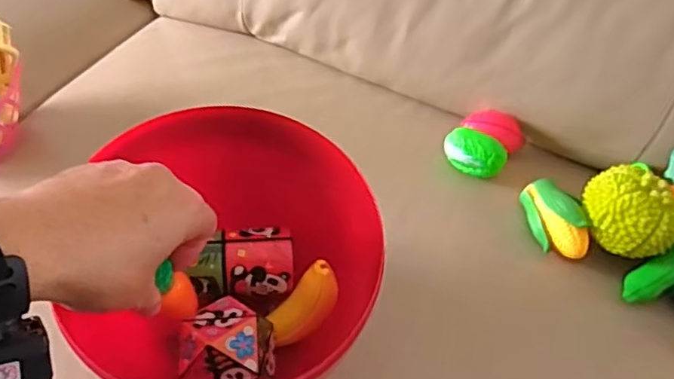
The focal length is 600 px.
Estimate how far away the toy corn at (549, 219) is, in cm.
54.0
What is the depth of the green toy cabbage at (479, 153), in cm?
58.2
